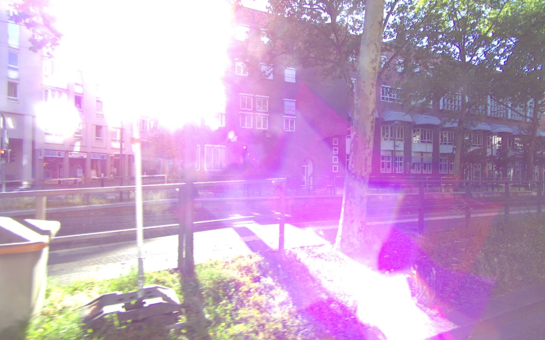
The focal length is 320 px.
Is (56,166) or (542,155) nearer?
(56,166)

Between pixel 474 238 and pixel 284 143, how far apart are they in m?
28.1

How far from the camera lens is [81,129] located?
3351 centimetres

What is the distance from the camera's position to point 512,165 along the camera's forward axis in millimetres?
53632

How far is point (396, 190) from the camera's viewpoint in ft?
65.1

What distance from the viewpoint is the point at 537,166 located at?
188ft

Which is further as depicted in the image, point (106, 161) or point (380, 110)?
point (380, 110)

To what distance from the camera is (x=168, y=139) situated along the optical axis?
47.3 metres

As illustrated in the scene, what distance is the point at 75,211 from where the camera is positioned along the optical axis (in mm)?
10488

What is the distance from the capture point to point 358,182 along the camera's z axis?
4.83 metres

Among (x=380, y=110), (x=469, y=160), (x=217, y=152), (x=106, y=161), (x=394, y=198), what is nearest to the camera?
(x=394, y=198)

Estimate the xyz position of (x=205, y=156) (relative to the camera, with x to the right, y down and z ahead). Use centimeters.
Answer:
(-638, -128, 2982)

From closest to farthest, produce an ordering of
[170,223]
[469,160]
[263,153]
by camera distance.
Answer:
[170,223]
[263,153]
[469,160]

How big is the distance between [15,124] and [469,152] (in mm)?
51705

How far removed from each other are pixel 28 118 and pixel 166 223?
2936 cm

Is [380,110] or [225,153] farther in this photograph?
[380,110]

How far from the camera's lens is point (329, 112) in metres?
35.1

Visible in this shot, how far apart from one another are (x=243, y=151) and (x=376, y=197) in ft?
55.7

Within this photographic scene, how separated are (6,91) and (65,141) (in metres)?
6.46

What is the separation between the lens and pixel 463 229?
6.47 m

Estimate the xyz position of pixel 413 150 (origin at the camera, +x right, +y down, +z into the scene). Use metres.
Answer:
(18.86, -2.48, 42.75)

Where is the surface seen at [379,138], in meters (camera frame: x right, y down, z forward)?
(13.39, -3.80, 39.82)

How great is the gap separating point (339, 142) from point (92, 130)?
1098 inches
